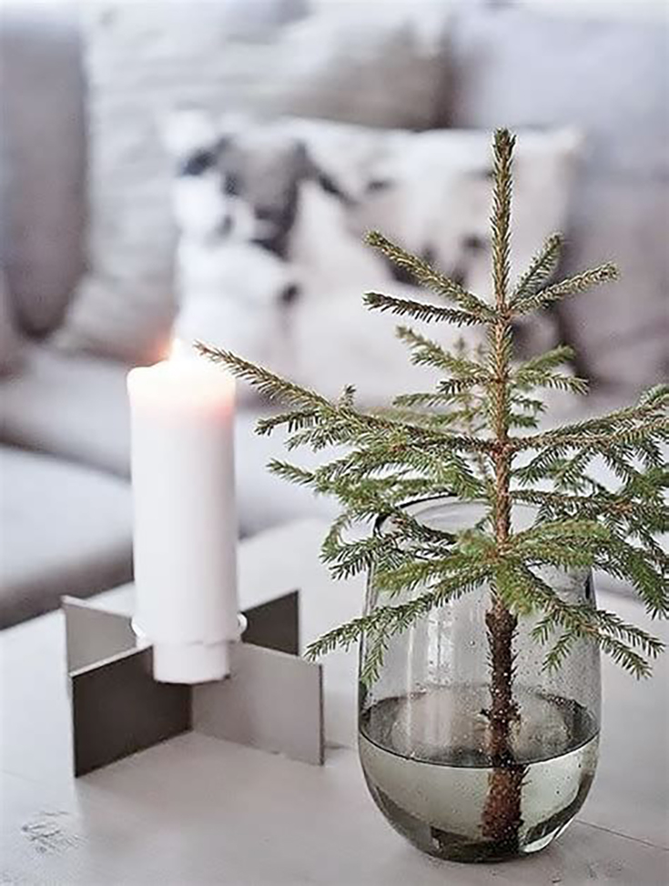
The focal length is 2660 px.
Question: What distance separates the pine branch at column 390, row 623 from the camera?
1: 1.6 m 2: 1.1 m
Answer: 1

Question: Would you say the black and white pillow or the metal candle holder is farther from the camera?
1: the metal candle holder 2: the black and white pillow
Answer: 2

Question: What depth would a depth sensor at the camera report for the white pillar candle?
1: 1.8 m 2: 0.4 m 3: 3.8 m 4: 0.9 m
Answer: 1

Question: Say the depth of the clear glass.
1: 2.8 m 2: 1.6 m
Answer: 2

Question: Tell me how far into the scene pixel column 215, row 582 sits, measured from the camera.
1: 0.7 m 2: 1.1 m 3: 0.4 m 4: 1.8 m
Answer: 4

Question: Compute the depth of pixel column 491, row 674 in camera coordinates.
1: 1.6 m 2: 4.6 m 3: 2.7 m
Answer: 1

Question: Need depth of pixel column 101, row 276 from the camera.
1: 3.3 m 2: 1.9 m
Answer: 1

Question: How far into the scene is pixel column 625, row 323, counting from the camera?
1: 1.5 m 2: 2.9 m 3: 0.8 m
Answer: 2

